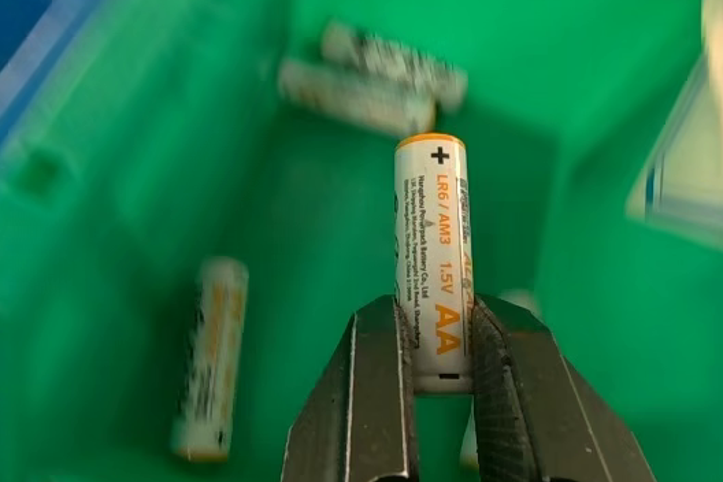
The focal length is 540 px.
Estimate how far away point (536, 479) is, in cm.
5.7
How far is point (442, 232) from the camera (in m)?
0.096
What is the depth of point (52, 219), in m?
0.089
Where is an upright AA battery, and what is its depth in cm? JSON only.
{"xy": [430, 258], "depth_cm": 9.4}
